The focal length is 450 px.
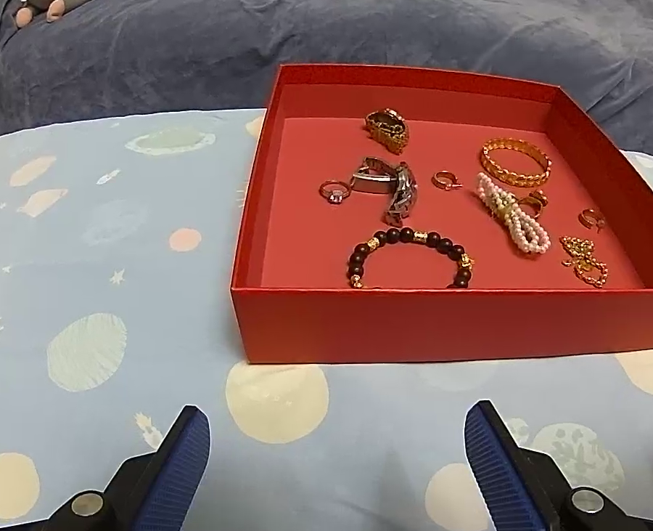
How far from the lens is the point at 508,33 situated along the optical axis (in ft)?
2.279

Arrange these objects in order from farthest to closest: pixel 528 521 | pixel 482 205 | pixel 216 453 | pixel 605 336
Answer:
1. pixel 482 205
2. pixel 605 336
3. pixel 216 453
4. pixel 528 521

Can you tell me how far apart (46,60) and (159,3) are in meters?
0.282

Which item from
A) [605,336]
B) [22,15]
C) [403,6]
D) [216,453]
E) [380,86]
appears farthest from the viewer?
[22,15]

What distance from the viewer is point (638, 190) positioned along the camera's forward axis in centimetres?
23.9

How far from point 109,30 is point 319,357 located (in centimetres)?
87.1

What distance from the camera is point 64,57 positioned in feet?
2.502

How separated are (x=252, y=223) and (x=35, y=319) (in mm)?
139

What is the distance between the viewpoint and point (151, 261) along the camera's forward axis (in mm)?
247

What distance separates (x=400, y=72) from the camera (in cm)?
33.5

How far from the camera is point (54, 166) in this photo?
0.330 m

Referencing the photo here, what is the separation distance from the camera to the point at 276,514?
0.151 meters

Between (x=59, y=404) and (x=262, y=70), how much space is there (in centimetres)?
73.1

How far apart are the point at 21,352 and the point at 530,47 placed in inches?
33.55

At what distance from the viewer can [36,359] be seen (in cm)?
19.7

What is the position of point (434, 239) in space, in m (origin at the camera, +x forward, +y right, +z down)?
(0.252, 0.061, -0.015)

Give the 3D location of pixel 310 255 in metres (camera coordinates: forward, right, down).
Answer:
(0.249, -0.009, -0.006)

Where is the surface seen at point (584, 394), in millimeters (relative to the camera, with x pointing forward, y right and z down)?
(186, 125, 61)

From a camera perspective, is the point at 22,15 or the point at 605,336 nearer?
the point at 605,336

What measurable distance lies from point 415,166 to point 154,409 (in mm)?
236

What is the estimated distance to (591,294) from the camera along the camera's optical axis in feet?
0.545

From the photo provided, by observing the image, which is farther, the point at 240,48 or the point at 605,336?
the point at 240,48
